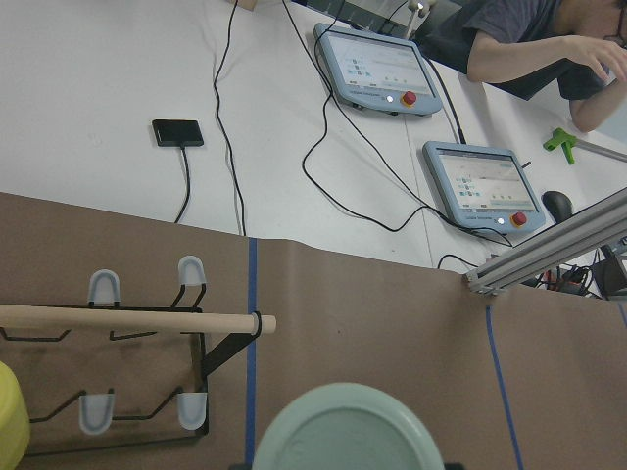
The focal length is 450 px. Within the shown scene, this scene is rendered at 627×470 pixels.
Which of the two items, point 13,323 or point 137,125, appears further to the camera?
point 137,125

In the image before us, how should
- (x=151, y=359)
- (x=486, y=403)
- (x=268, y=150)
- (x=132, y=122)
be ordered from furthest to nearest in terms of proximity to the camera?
(x=268, y=150) → (x=132, y=122) → (x=486, y=403) → (x=151, y=359)

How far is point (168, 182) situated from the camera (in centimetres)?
68.6

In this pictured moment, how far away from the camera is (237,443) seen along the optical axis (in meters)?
0.47

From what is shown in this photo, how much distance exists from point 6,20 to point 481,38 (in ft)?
3.46

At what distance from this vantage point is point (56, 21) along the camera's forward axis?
720 millimetres

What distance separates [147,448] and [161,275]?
17.8 centimetres

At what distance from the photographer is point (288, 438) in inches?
7.52

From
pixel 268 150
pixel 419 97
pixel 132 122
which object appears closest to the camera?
pixel 132 122

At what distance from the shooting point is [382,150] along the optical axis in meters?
0.95

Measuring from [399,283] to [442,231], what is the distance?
29.5 cm

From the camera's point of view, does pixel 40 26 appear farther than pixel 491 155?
No

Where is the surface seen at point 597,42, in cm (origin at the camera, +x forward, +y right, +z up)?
(104.1, 65.3, 44.8)

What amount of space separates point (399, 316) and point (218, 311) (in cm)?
25.8

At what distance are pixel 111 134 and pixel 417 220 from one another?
56.8 cm

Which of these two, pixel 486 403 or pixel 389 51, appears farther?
pixel 389 51

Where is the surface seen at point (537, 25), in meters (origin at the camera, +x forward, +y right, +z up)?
(1.262, 0.623, 0.588)

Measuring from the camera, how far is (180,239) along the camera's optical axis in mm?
541

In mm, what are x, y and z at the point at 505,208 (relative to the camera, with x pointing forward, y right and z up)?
(1001, 421, 64)

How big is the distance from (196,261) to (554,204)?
1.04m

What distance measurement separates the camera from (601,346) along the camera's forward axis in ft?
2.71

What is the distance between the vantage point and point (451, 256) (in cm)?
89.7

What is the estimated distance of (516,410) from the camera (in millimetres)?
664
